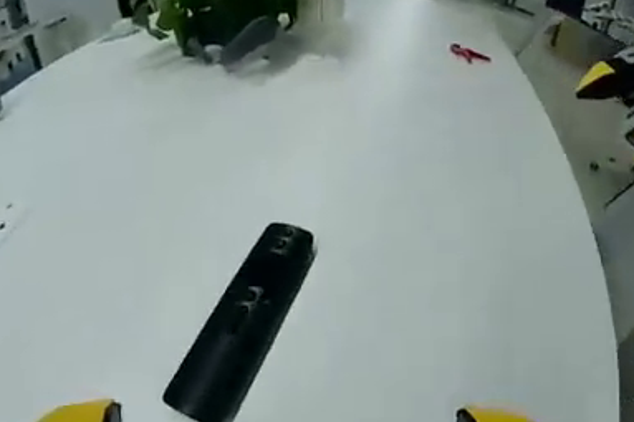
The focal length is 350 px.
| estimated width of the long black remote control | 4.1 centimetres |
